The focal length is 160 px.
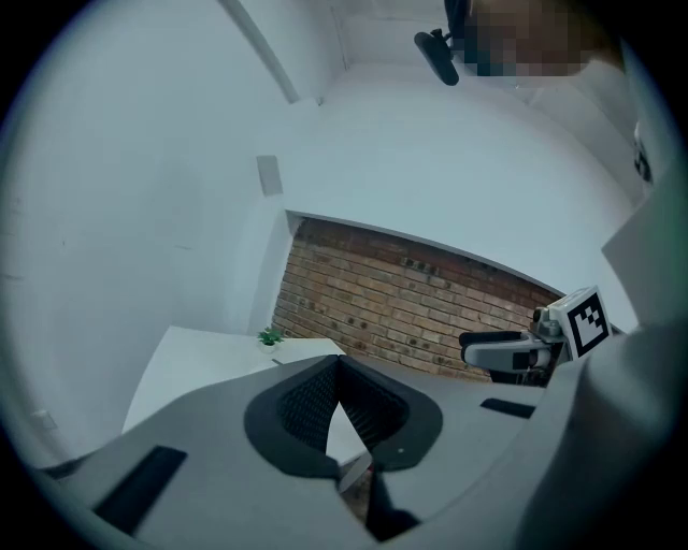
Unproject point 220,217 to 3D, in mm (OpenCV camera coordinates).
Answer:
(-594, -277, 679)

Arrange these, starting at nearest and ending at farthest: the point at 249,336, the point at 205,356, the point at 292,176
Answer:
the point at 205,356 → the point at 249,336 → the point at 292,176

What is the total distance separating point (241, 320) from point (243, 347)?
1.177ft

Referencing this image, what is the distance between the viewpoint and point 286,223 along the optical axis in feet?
3.155

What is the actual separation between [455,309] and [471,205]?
1.819ft

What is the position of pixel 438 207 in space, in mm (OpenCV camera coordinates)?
(476, -319, 693)

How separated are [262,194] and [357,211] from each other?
0.587 meters

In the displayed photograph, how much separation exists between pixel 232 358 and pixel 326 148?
1191mm

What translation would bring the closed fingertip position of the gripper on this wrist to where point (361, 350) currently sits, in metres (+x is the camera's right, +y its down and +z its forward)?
(0.114, 0.395, 0.769)

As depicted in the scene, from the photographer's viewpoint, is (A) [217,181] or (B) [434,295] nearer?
(A) [217,181]

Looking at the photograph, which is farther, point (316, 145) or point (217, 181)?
point (316, 145)

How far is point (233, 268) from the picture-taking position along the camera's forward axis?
0.831 metres

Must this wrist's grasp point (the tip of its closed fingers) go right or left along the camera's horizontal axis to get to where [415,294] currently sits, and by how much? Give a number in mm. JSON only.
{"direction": "right", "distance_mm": 401}

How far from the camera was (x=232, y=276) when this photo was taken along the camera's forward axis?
834mm

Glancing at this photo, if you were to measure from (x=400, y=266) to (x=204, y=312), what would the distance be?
108.5 centimetres

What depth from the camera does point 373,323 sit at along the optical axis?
87.7 cm

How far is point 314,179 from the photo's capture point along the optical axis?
2.854 ft

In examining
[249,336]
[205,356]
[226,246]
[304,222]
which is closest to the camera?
[205,356]

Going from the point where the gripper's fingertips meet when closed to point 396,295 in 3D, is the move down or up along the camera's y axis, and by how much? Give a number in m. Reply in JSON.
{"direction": "down", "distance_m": 0.073}

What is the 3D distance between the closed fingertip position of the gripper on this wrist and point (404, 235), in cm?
77.2

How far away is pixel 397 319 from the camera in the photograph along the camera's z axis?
2.780 ft

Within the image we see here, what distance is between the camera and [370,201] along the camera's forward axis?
0.780 m

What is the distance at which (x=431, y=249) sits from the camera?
830 mm

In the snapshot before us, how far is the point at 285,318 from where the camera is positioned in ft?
3.331

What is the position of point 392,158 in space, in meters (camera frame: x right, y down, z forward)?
(0.289, -0.634, 0.764)

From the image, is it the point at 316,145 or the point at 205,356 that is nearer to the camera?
the point at 205,356

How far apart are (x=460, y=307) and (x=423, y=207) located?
1.883 ft
